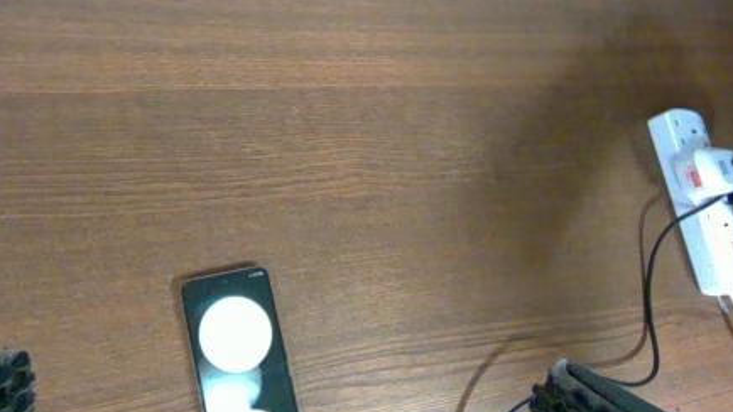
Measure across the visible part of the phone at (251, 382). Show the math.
True size: about 6.9 cm
Endpoints: (199, 392), (289, 375)
Size in the image = sqrt((289 - 199)^2 + (392 - 375)^2) = 92 px
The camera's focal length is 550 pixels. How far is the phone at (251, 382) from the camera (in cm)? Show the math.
Depth = focal length * true size / size in the image = 550 * 6.9 / 92 = 41.2 cm
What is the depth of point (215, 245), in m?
0.445
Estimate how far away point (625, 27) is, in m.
0.672
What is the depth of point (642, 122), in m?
0.634
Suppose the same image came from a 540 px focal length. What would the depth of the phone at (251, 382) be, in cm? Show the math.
Depth = focal length * true size / size in the image = 540 * 6.9 / 92 = 40.5 cm
